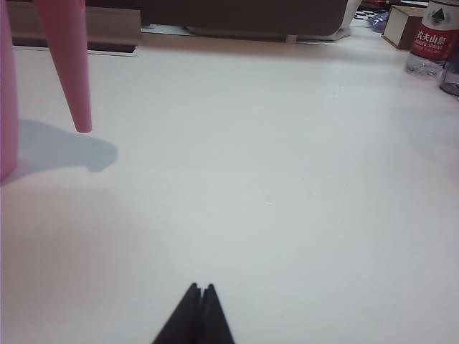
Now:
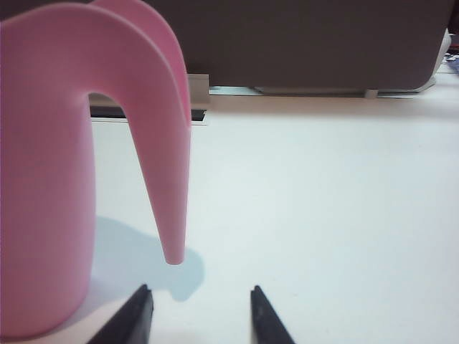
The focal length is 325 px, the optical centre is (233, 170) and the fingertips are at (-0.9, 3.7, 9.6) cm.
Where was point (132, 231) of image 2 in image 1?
[54, 129]
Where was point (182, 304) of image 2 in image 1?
[97, 174]
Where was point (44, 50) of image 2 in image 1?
out of view
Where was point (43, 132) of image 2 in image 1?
out of view
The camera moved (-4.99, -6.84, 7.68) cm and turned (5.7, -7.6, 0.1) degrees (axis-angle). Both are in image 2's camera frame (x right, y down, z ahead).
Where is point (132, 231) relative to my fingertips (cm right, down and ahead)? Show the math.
Same point in image 1: (54, 129)
Lens distortion: small
Without the rotation = (54, 129) rotated by (-5.7, 7.6, -0.1) degrees = (108, 163)
Disparity in y = 163 - 231 = -68 px
Pixels from centre = 163 - 170 = -7 px
Depth = (focal length × move down - pixels from centre × move ahead) / disparity = (325 × (-6.84) - (-7) × 7.68) / (-68) = (-2223 - (-53.76)) / (-68) = -2169.24 / (-68) = 31.9 cm
Right of the camera = (x - centre x) × depth / focal length = (132 - 233) × 31.9 / 325 = -9.9 cm
Down from the camera = (y - centre y) × depth / focal length = (231 - 170) × 31.9 / 325 = 6.0 cm
Offset = (right, down, depth) - fingertips = (-9.9, 6.0, 31.9) - (-0.9, 3.7, 9.6) = (-9.0, 2.3, 22.3) cm
Between the fingers? no
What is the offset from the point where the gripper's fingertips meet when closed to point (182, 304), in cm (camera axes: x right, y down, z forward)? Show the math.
Same point in image 1: (97, 174)
Lens distortion: small
Without the rotation = (97, 174) rotated by (-5.7, 7.6, -0.1) degrees = (145, 206)
Disparity in y = 206 - 304 = -98 px
Pixels from centre = 206 - 170 = 36 px
Depth = (focal length × move down - pixels from centre × move ahead) / disparity = (325 × (-6.84) - 36 × 7.68) / (-98) = (-2223 - 276.48) / (-98) = -2499.48 / (-98) = 25.5 cm
Right of the camera = (x - centre x) × depth / focal length = (182 - 233) × 25.5 / 325 = -4.0 cm
Down from the camera = (y - centre y) × depth / focal length = (304 - 170) × 25.5 / 325 = 10.5 cm
Offset = (right, down, depth) - fingertips = (-4.0, 10.5, 25.5) - (-0.9, 3.7, 9.6) = (-3.1, 6.8, 15.9) cm
Between the fingers? no
